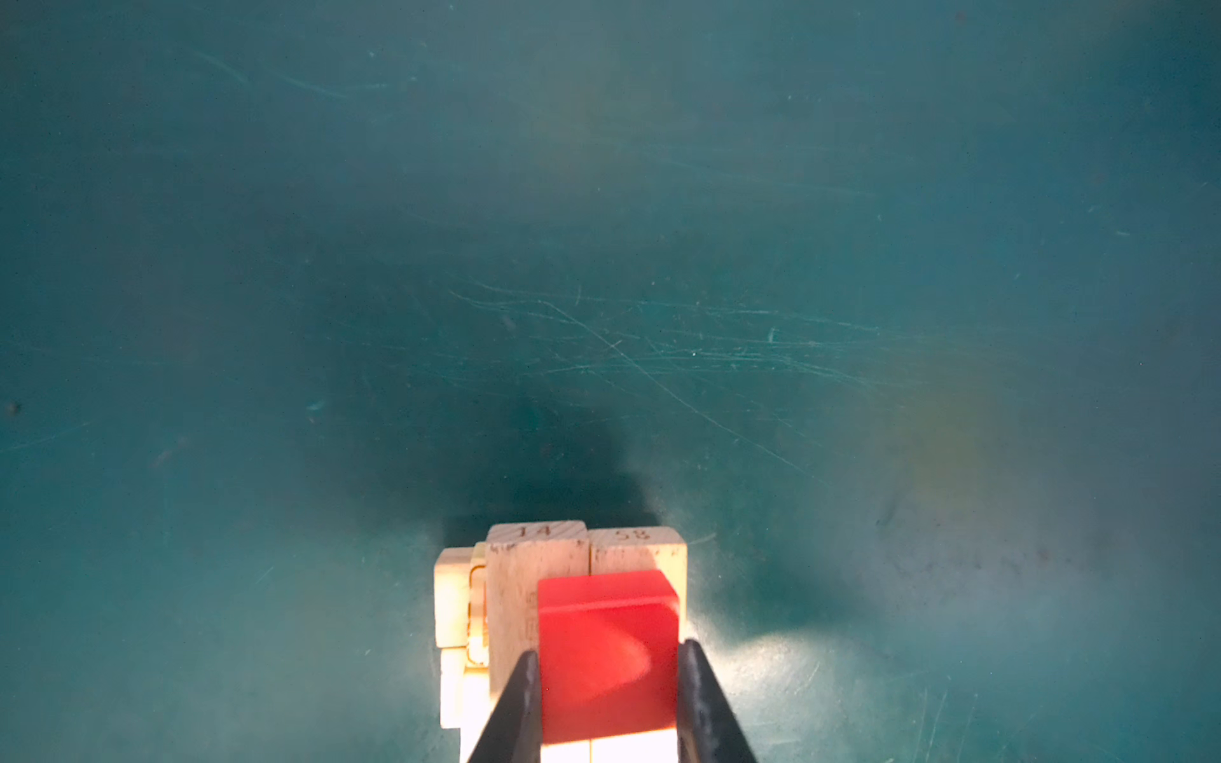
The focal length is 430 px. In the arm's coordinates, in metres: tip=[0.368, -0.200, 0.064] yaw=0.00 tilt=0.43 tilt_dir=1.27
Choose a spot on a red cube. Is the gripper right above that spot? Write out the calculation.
Red cube: pixel (608, 618)
Where the gripper would land: (598, 665)
Offset right in the image ≈ 0.002 m
Offset up in the image ≈ 0.010 m
Image right, in the arm's axes = (cos(yaw), sin(yaw)) = (cos(0.00), sin(0.00)) = (1.000, 0.000)
Image up, in the arm's axes = (-sin(yaw), cos(yaw)) = (0.000, 1.000)
Move = offset right × image right + offset up × image up = 0.002 × (1.000, 0.000) + 0.010 × (0.000, 1.000) = (0.002, 0.010) m
New position = tip + move = (0.368, -0.200) + (0.002, 0.010) = (0.370, -0.190) m
Length of the move = √(0.002² + 0.010²) = 0.010 m
Lined up (within 0.02 m)? 0.010 < 0.02, so yes
